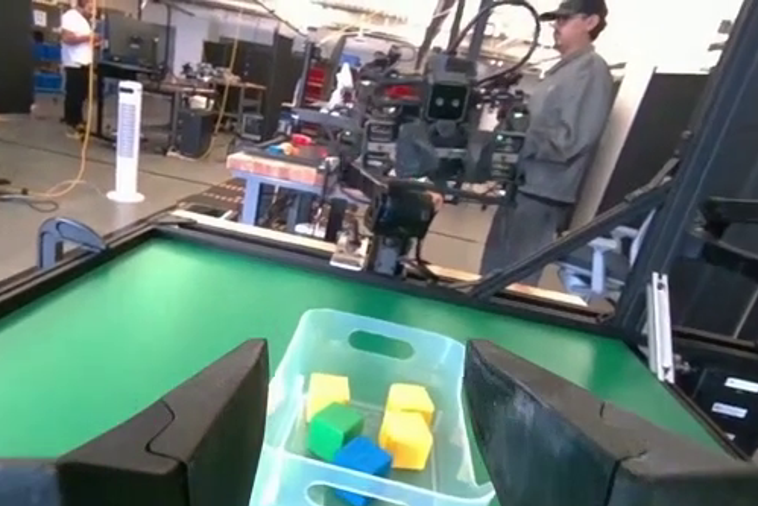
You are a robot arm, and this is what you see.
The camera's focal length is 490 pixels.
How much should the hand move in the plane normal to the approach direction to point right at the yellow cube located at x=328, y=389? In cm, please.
left by 0.9 centimetres / down by 16.6 centimetres
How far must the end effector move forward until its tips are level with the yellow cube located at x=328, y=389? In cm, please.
about 24.8 centimetres
